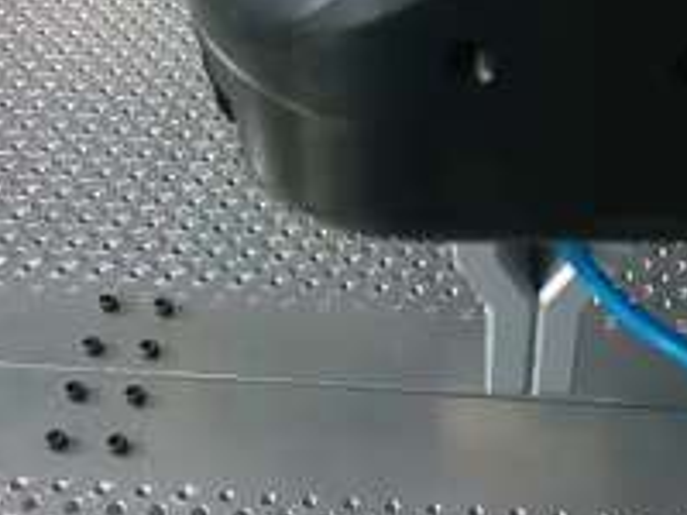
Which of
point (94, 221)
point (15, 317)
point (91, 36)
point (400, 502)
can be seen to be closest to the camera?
point (400, 502)

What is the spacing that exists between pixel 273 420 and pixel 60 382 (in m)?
0.115

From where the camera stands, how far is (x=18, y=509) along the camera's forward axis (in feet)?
1.662

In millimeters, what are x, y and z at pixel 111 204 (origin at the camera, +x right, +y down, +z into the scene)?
(-138, -31, 650)

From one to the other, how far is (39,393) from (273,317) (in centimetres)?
12.5

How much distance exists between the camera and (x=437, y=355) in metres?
0.554

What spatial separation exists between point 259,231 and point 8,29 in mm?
281

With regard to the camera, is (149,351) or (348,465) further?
(149,351)

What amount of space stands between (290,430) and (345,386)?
0.126 ft

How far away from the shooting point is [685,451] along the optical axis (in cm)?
50.3

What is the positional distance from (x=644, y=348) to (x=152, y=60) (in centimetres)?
39.8

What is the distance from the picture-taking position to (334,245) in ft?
2.022

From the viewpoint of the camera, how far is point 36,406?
0.548 metres

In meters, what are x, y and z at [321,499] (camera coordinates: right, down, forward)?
(-0.011, 0.116, 0.498)

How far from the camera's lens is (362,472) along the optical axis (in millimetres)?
508

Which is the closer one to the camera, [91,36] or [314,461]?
[314,461]

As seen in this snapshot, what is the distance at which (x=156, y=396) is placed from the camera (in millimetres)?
548

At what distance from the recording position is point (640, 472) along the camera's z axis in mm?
497

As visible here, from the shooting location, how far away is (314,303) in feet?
1.920

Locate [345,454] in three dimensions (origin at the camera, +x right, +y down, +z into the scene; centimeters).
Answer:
(0.1, 9.8, 51.5)

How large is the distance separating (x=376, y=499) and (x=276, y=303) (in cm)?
13.8

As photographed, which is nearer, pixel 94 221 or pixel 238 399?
pixel 238 399

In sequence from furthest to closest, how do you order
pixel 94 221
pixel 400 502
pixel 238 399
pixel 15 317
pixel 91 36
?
pixel 91 36
pixel 94 221
pixel 15 317
pixel 238 399
pixel 400 502
